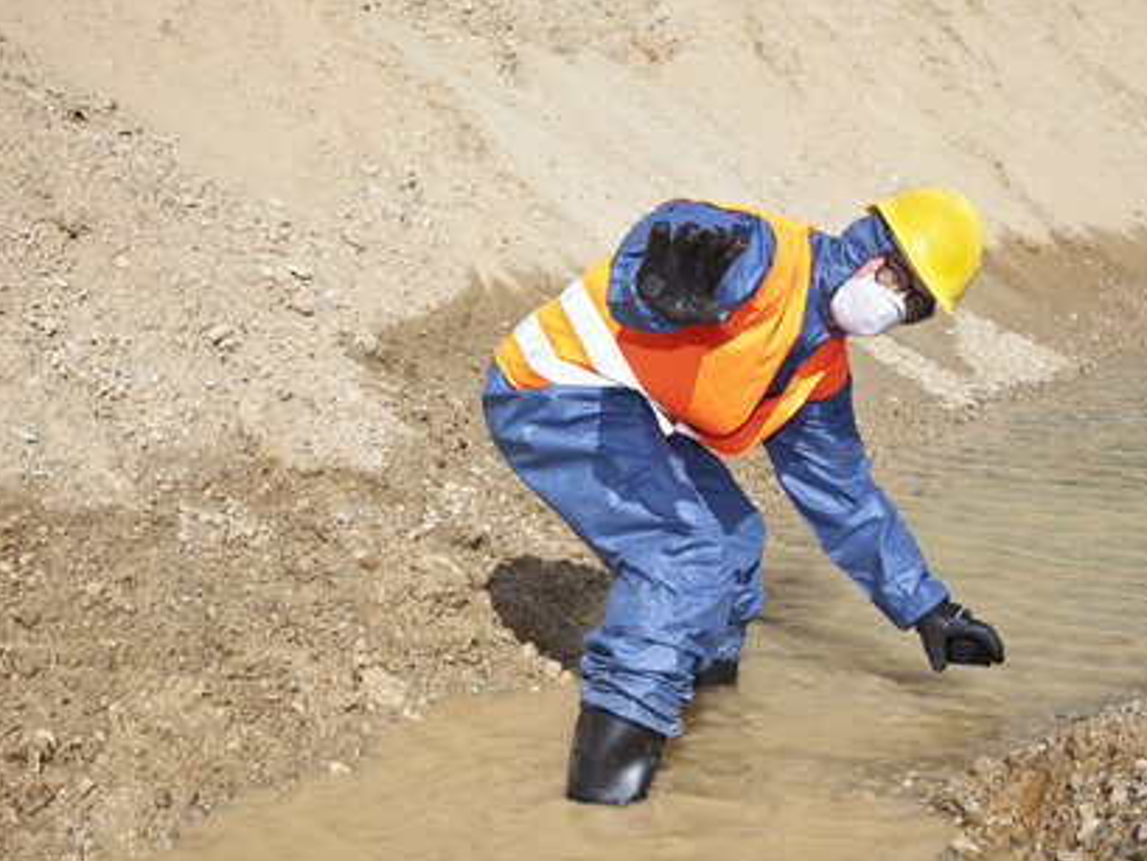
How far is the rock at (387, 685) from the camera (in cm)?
435.0
